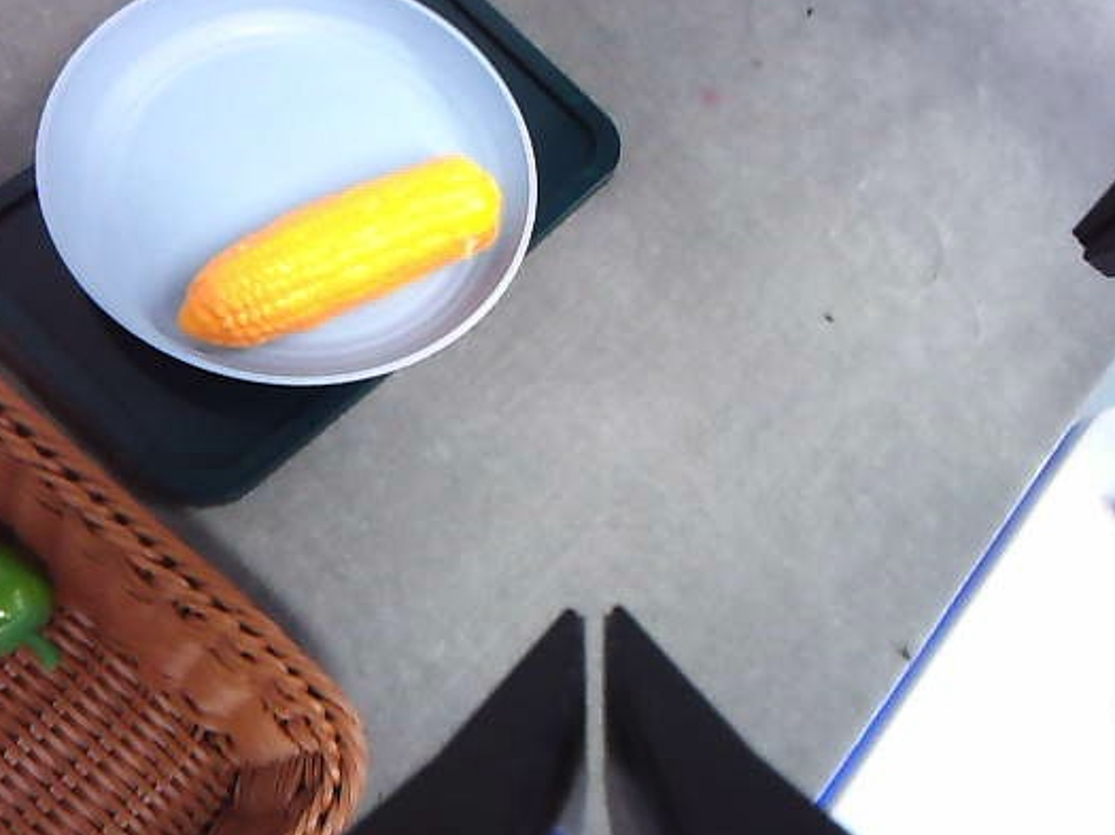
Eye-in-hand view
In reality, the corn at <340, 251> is 48mm wide.
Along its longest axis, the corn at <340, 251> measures 143mm.
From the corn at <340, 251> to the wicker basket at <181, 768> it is 204mm.
